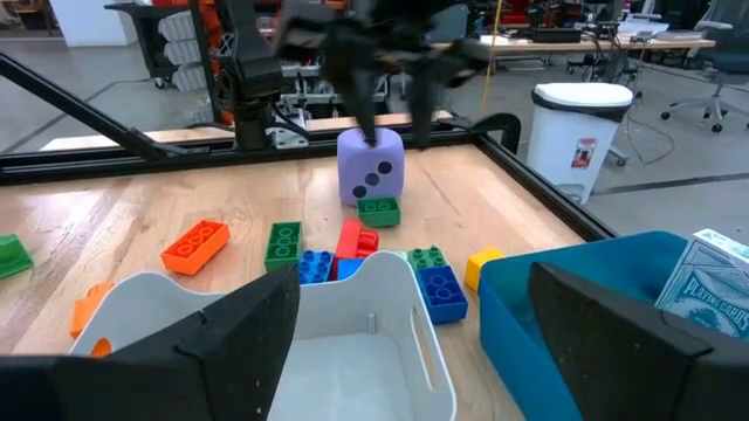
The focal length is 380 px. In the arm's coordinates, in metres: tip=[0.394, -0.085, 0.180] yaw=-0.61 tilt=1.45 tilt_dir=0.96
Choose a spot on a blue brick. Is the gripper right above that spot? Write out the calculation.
Blue brick: pixel (446, 302)
Spot straight below the gripper: below the image
Error right in the image ≈ 0.047 m
Error up in the image ≈ 0.156 m
Image right, in the arm's axes = (cos(yaw), sin(yaw)) = (cos(-0.61), sin(-0.61)) = (0.820, -0.573)
Image up, in the arm's axes = (-sin(yaw), cos(yaw)) = (0.573, 0.820)
Move = error right × image right + error up × image up = 0.047 × (0.820, -0.573) + 0.156 × (0.573, 0.820) = (0.128, 0.101) m
New position = tip + move = (0.394, -0.085) + (0.128, 0.101) = (0.522, 0.016) m
Distance to move = √(0.128² + 0.101²) = 0.163 m
Lined up (within 0.02 m)? 0.163 ≥ 0.02, so no
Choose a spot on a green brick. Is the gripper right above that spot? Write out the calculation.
Green brick: pixel (378, 211)
Spot straight below the gripper: below the image
Error right in the image ≈ -0.008 m
Error up in the image ≈ 0.304 m
Image right, in the arm's axes = (cos(yaw), sin(yaw)) = (cos(-0.61), sin(-0.61)) = (0.820, -0.573)
Image up, in the arm's axes = (-sin(yaw), cos(yaw)) = (0.573, 0.820)
Move = error right × image right + error up × image up = -0.008 × (0.820, -0.573) + 0.304 × (0.573, 0.820) = (0.168, 0.254) m
New position = tip + move = (0.394, -0.085) + (0.168, 0.254) = (0.562, 0.169) m
Distance to move = √(0.168² + 0.254²) = 0.305 m
Lined up (within 0.02 m)? 0.305 ≥ 0.02, so no
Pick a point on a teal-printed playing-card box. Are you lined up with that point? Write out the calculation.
Teal-printed playing-card box: pixel (706, 290)
Spot straight below the gripper: below the image
Error right in the image ≈ 0.223 m
Error up in the image ≈ 0.121 m
Image right, in the arm's axes = (cos(yaw), sin(yaw)) = (cos(-0.61), sin(-0.61)) = (0.820, -0.573)
Image up, in the arm's axes = (-sin(yaw), cos(yaw)) = (0.573, 0.820)
Move = error right × image right + error up × image up = 0.223 × (0.820, -0.573) + 0.121 × (0.573, 0.820) = (0.252, -0.029) m
New position = tip + move = (0.394, -0.085) + (0.252, -0.029) = (0.646, -0.114) m
Distance to move = √(0.252² + (-0.029)²) = 0.254 m
Lined up (within 0.02 m)? 0.254 ≥ 0.02, so no
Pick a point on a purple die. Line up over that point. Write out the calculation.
Purple die: pixel (370, 167)
Spot straight below the gripper: below the image
Error right in the image ≈ -0.018 m
Error up in the image ≈ 0.331 m
Image right, in the arm's axes = (cos(yaw), sin(yaw)) = (cos(-0.61), sin(-0.61)) = (0.820, -0.573)
Image up, in the arm's axes = (-sin(yaw), cos(yaw)) = (0.573, 0.820)
Move = error right × image right + error up × image up = -0.018 × (0.820, -0.573) + 0.331 × (0.573, 0.820) = (0.175, 0.282) m
New position = tip + move = (0.394, -0.085) + (0.175, 0.282) = (0.569, 0.197) m
Distance to move = √(0.175² + 0.282²) = 0.332 m
Lined up to begin with (within 0.02 m)? 0.332 ≥ 0.02, so no
